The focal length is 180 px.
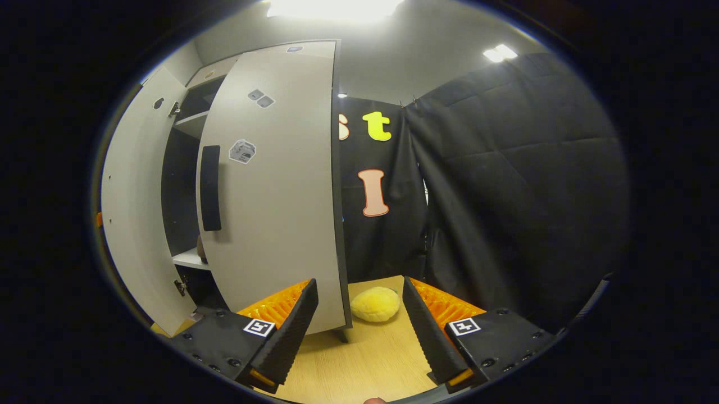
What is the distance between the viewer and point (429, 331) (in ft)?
0.230

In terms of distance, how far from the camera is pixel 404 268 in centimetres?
113.3

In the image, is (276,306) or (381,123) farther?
(381,123)

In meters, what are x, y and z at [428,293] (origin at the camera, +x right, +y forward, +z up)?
(0.049, 0.108, -0.071)

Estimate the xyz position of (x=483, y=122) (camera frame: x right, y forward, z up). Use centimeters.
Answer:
(60.6, 63.8, 47.2)

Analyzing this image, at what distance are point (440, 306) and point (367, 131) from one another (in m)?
1.238

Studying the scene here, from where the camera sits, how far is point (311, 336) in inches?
15.55

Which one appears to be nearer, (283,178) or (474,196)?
(283,178)

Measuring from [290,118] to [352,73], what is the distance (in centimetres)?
143.9

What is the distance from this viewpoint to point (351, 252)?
1070mm

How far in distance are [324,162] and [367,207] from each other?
797 millimetres

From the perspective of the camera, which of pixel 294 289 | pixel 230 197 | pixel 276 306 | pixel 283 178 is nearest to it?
pixel 276 306

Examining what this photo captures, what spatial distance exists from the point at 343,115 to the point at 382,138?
1.111ft

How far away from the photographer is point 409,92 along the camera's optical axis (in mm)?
1172

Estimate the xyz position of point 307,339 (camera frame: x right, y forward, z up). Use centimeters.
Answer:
(-15.9, 38.0, -45.1)

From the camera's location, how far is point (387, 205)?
113.3 cm

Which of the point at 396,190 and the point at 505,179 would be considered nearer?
the point at 505,179

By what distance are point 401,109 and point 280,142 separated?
133.4cm

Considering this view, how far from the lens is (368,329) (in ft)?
1.517

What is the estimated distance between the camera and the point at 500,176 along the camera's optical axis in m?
0.612

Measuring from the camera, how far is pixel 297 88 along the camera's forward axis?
26.8 centimetres

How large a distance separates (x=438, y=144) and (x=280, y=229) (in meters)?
1.029

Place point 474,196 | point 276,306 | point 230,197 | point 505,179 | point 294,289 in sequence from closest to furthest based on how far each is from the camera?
point 276,306, point 294,289, point 230,197, point 505,179, point 474,196
